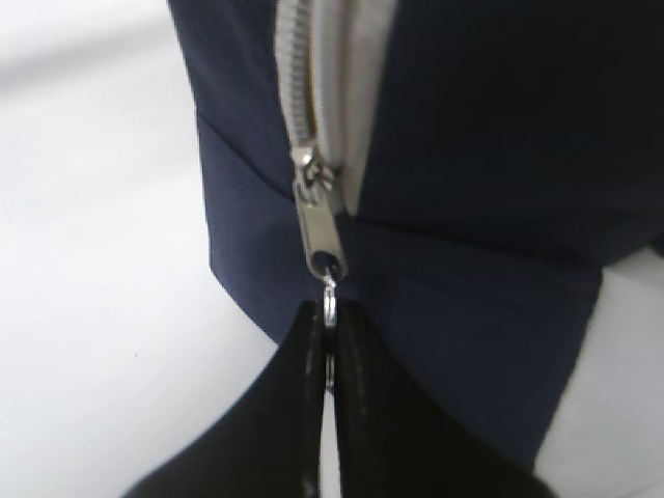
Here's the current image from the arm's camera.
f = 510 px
closer to viewer the surface at column 105, row 204 vs the surface at column 106, row 282 = the surface at column 106, row 282
depth reading for the surface at column 175, row 79 = 0.376 metres
estimated 3D distance, the surface at column 161, row 136 to the surface at column 70, row 398 = 0.178 metres
nearer of the surface at column 103, row 205 and the surface at column 619, row 309 = the surface at column 619, row 309
